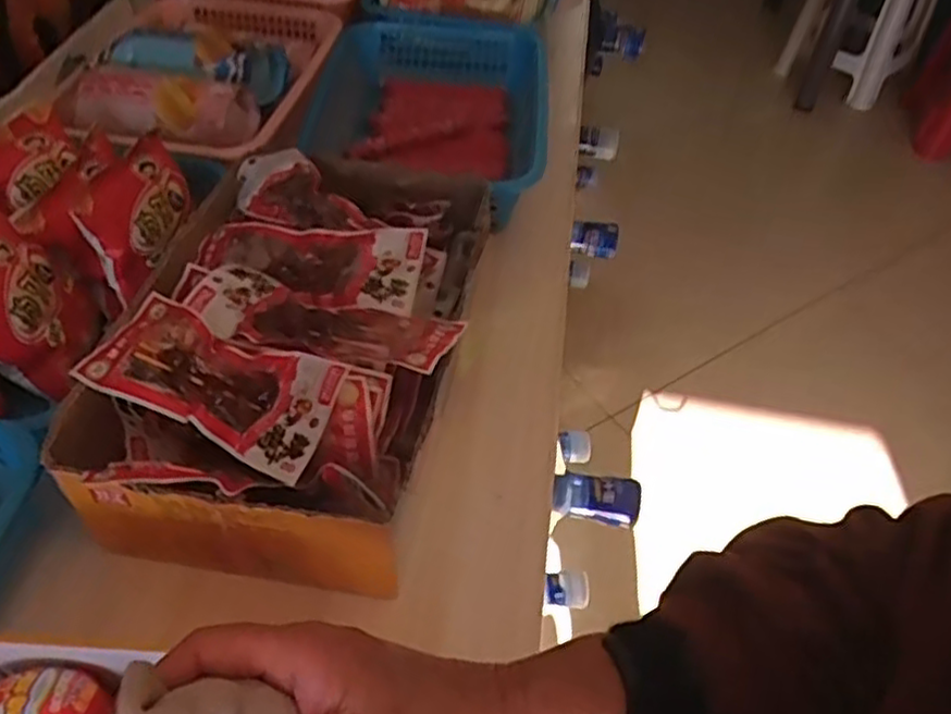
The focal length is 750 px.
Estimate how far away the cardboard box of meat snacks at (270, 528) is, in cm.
59.9
